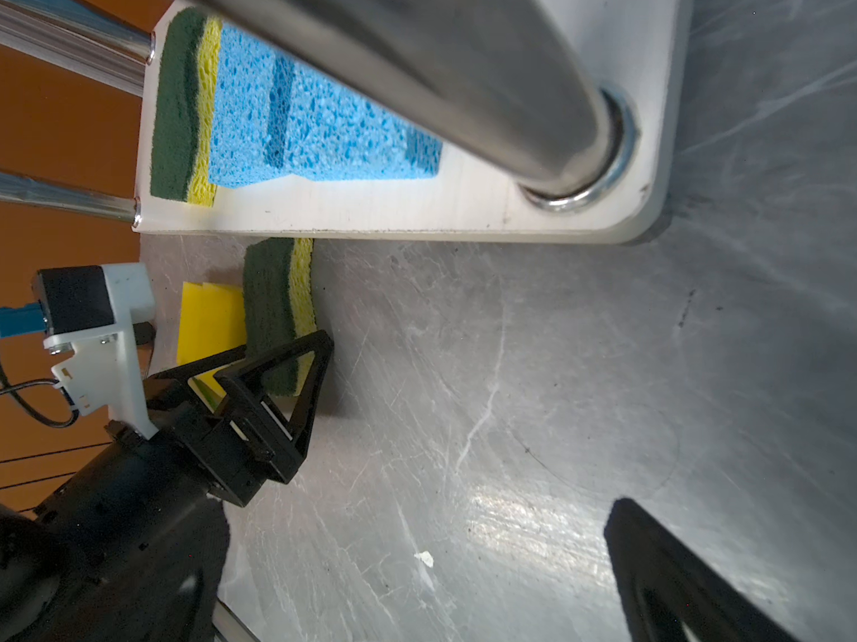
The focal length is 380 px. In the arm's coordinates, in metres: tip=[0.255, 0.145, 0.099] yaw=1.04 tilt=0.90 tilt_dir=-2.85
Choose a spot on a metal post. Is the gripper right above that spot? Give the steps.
Metal post: at (454, 50)
Where the gripper would land: (557, 445)
Gap right in the picture ≈ 0.038 m, after correcting for the viewing angle (in raw pixels, the point is left of the landing spot)
Gap up in the picture ≈ 0.079 m
Picture right, in the arm's axes = (cos(yaw), sin(yaw)) = (cos(1.04), sin(1.04)) = (0.506, 0.862)
Picture up, in the arm's axes = (-sin(yaw), cos(yaw)) = (-0.862, 0.506)
Move = gap right × picture right + gap up × picture up = 0.038 × (0.506, 0.862) + 0.079 × (-0.862, 0.506) = (-0.049, 0.073) m
New position = tip + move = (0.255, 0.145) + (-0.049, 0.073) = (0.206, 0.218) m
Distance to move = √((-0.049)² + 0.073²) = 0.088 m
Lined up (within 0.02 m)? 0.088 ≥ 0.02, so no
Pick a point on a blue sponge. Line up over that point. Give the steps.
Blue sponge: at (298, 124)
Where the gripper would land: (557, 445)
Gap right in the picture ≈ -0.069 m
Gap up in the picture ≈ 0.125 m
Picture right, in the arm's axes = (cos(yaw), sin(yaw)) = (cos(1.04), sin(1.04)) = (0.506, 0.862)
Picture up, in the arm's axes = (-sin(yaw), cos(yaw)) = (-0.862, 0.506)
Move = gap right × picture right + gap up × picture up = -0.069 × (0.506, 0.862) + 0.125 × (-0.862, 0.506) = (-0.143, 0.004) m
New position = tip + move = (0.255, 0.145) + (-0.143, 0.004) = (0.112, 0.149) m
Distance to move = √((-0.143)² + 0.004²) = 0.143 m
Lined up before the move (within 0.02 m)? 0.143 ≥ 0.02, so no
